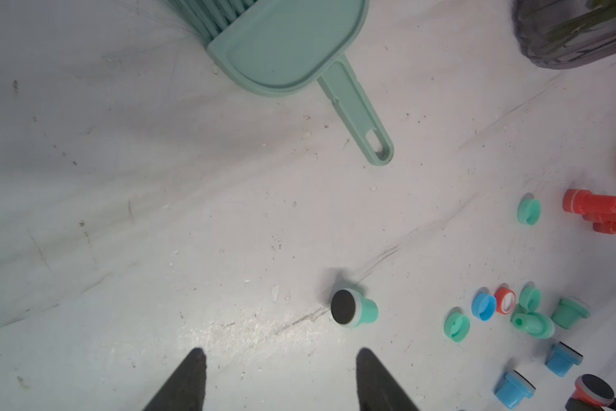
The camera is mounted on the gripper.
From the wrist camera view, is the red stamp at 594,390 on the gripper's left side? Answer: no
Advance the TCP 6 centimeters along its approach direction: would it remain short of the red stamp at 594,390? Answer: yes
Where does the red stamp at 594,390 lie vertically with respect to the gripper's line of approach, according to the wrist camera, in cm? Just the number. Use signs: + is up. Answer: -19.1
